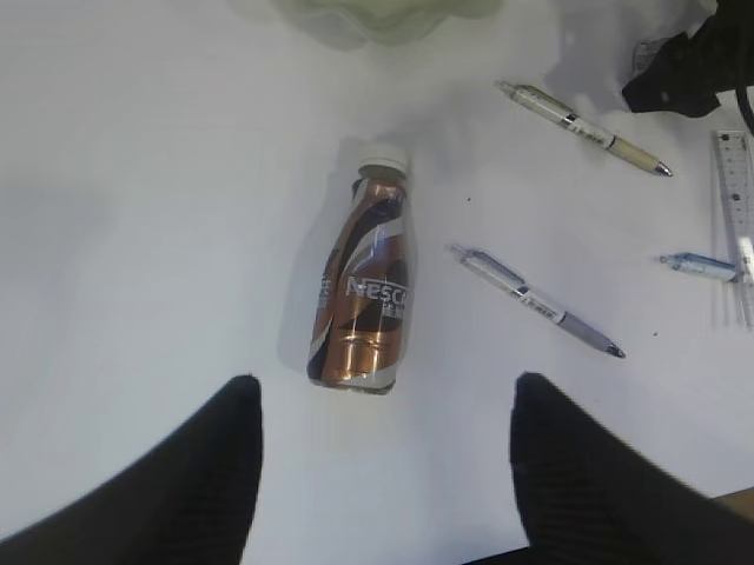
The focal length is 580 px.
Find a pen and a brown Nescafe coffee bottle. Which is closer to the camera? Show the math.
Pen: at (530, 97), depth ≈ 43.6 cm
Brown Nescafe coffee bottle: at (357, 338), depth ≈ 34.9 cm
Depths: 34.9 < 43.6
Closer to the camera: brown Nescafe coffee bottle
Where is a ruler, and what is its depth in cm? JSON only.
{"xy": [732, 144], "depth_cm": 45.8}
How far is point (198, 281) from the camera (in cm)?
39.7
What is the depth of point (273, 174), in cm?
41.2
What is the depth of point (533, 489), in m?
0.11
